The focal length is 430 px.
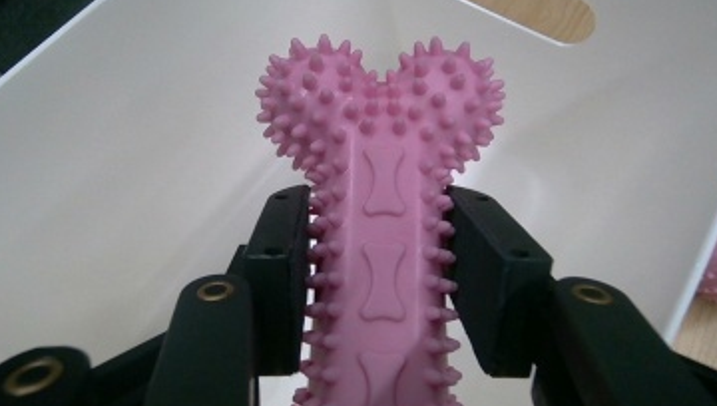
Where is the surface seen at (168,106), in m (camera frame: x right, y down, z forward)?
(-0.083, -0.042, 0.182)

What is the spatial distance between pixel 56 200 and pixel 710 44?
0.792 ft

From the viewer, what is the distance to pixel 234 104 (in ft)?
0.715

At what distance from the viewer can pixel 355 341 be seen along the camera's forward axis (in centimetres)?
7.2

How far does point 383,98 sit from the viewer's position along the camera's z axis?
90 millimetres

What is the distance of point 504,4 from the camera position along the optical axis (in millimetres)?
329

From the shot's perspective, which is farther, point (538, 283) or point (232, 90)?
point (232, 90)

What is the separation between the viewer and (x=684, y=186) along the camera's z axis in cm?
13.2

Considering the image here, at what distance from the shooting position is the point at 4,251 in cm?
14.9

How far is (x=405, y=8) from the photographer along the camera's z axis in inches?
9.22

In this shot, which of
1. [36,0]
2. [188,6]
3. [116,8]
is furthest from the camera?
[36,0]

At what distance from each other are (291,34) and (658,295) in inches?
7.52

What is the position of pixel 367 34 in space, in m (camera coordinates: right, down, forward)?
(0.005, -0.099, 0.254)

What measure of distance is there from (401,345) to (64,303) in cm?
17.5

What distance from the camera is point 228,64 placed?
19.9 cm

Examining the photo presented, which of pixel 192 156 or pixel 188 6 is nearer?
pixel 188 6

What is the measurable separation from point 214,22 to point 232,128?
0.061 m

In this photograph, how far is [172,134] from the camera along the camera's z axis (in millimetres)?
194

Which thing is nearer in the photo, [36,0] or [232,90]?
[232,90]

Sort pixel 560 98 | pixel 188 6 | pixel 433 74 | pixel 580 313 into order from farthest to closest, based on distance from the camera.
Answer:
pixel 560 98, pixel 188 6, pixel 433 74, pixel 580 313

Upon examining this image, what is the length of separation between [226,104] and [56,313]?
121 mm

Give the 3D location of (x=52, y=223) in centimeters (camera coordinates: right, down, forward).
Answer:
(-11.9, 0.8, 16.1)
